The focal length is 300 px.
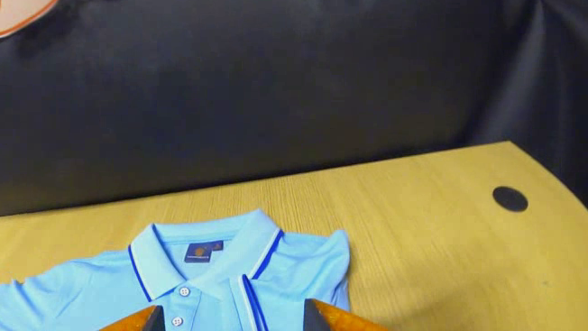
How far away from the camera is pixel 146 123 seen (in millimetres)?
316

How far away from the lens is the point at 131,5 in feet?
0.76

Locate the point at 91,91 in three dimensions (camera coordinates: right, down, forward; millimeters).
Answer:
(-235, -109, 272)

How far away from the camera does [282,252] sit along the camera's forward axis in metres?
0.27

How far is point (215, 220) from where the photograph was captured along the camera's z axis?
1.041ft

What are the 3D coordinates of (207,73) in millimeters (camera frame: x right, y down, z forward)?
(-92, -120, 301)

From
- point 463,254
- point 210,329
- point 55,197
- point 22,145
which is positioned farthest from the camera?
point 55,197

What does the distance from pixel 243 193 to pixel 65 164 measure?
10.45 inches

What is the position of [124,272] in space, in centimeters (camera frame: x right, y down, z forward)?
(-17.5, 12.9, 24.5)

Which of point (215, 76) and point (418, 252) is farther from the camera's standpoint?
point (215, 76)

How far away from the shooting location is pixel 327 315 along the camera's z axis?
0.409 feet

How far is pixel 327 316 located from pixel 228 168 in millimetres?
288

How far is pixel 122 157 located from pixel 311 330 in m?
0.34

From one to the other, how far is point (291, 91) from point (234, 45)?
91 millimetres

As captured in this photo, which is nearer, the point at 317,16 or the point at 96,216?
the point at 317,16

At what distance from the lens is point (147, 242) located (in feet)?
0.91

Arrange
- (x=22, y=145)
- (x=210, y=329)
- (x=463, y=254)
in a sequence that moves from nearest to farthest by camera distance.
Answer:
(x=210, y=329), (x=463, y=254), (x=22, y=145)

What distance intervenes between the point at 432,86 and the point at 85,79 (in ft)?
1.51

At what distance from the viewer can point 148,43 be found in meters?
0.26

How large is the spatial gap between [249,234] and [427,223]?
0.648 feet

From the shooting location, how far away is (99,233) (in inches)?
12.18

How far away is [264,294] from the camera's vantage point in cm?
22.2

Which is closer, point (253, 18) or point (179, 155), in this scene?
point (253, 18)
